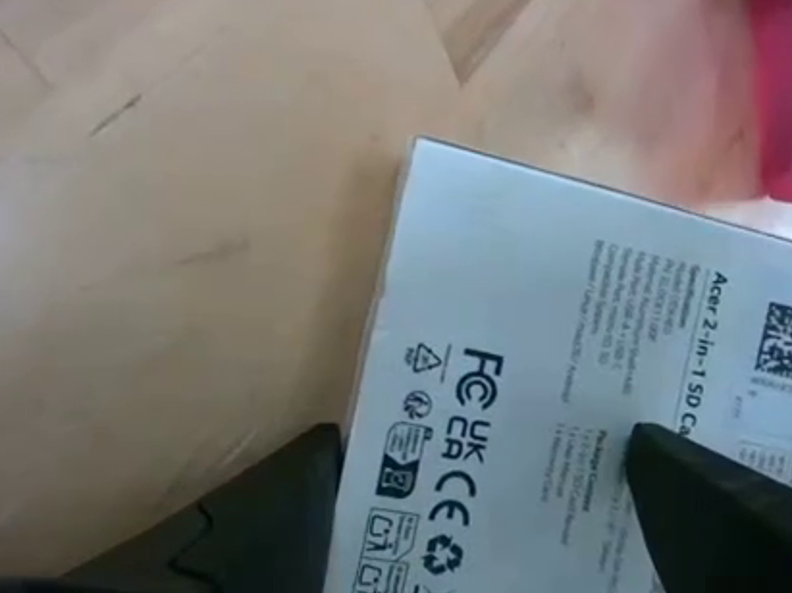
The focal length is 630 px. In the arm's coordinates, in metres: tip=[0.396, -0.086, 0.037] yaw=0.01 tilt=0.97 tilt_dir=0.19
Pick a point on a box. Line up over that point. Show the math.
Box: at (588, 310)
Where the gripper would land: (491, 450)
Error right in the picture ~ 0.008 m
Error up in the picture ~ 0.025 m
Picture right, in the arm's axes = (cos(yaw), sin(yaw)) = (cos(0.01), sin(0.01)) = (1.000, 0.010)
Picture up, in the arm's axes = (-sin(yaw), cos(yaw)) = (-0.010, 1.000)
Move = error right * picture right + error up * picture up = 0.008 * (1.000, 0.010) + 0.025 * (-0.010, 1.000) = (0.008, 0.025) m
Target = tip + move = (0.396, -0.086) + (0.008, 0.025) = (0.404, -0.061) m
Length of the move = sqrt(0.008**2 + 0.025**2) = 0.026 m
Lined up already (within 0.02 m)? 0.026 >= 0.02, so no
